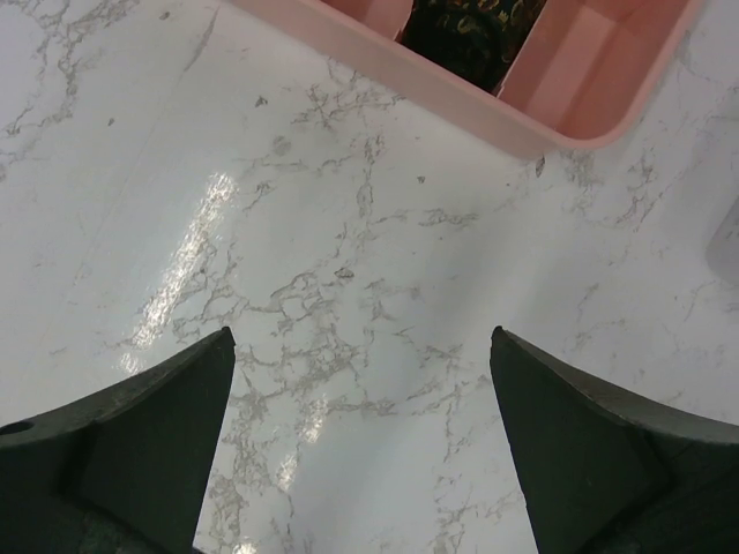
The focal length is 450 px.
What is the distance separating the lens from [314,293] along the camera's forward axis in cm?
31.0

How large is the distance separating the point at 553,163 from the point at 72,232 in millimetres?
332

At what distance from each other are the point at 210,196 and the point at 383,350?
0.518 feet

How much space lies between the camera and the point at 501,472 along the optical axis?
321mm

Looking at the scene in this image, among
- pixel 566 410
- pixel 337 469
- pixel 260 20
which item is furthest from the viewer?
pixel 337 469

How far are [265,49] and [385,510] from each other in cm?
33.0

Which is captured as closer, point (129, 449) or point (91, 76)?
point (129, 449)

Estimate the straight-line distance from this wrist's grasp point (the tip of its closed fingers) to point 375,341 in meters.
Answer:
0.166

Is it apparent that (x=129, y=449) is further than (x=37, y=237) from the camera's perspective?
No

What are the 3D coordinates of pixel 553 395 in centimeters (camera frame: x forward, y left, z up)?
(9.8, -4.1, -2.6)

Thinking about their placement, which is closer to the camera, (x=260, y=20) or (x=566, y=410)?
(x=566, y=410)

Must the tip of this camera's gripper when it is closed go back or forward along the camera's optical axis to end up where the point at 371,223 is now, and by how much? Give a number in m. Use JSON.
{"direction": "forward", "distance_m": 0.157}

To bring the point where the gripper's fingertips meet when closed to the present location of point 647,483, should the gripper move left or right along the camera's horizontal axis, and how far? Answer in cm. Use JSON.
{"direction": "right", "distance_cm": 4.3}

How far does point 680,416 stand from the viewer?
3.08 inches

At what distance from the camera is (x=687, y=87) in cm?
30.0

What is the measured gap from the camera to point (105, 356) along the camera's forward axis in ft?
1.031

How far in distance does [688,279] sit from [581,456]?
29.0 centimetres

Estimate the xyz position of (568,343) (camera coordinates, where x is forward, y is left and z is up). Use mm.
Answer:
(313, -140, -46)

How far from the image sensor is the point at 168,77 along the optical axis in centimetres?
29.9

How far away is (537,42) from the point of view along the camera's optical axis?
0.293 metres

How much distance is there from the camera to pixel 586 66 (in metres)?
0.294

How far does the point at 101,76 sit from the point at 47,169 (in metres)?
0.072

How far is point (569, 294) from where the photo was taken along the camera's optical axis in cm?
31.0

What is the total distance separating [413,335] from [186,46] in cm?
24.7

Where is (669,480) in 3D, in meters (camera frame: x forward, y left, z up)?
(0.061, -0.041, -0.028)

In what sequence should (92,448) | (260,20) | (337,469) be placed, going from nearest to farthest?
(92,448), (260,20), (337,469)

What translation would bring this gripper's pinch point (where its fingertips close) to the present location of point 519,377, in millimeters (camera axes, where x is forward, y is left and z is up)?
(-29, -42, -6)
